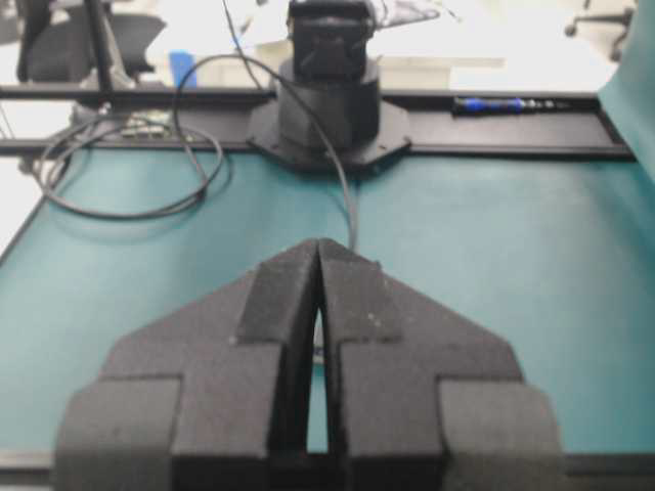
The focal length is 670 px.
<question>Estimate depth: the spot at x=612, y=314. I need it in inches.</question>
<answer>It's about 21.8 inches away.</answer>
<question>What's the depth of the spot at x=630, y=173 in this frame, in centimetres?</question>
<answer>Estimated at 76.9 centimetres.</answer>
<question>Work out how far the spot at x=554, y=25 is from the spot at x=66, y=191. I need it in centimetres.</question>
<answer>Close to 344.8 centimetres.</answer>
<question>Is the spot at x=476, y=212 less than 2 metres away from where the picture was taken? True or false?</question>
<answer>true</answer>
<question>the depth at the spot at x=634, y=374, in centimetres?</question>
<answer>Maybe 49.7 centimetres.</answer>
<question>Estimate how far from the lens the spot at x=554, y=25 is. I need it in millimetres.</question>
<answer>3566 millimetres from the camera.</answer>
